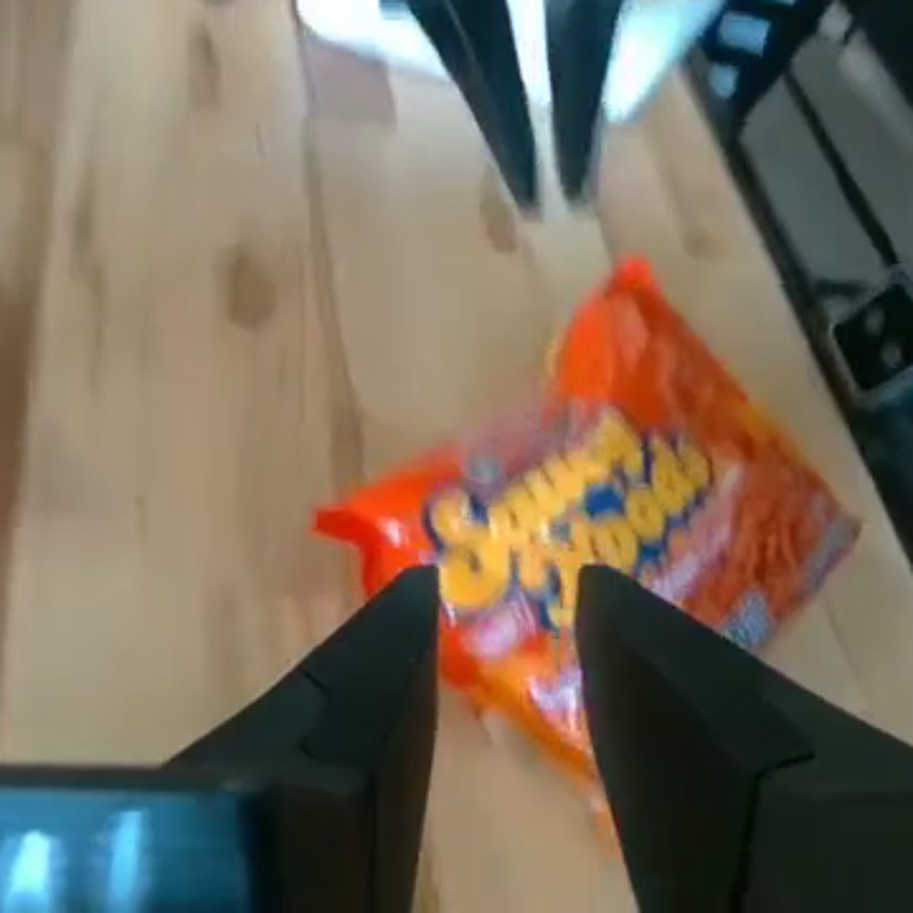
### how far do I still have to push forward to be even with the red-orange packet @ column 645, row 478
No need to be exact.
approximately 5 inches

### Is the red-orange packet @ column 645, row 478 leftward or rightward of the gripper?
right

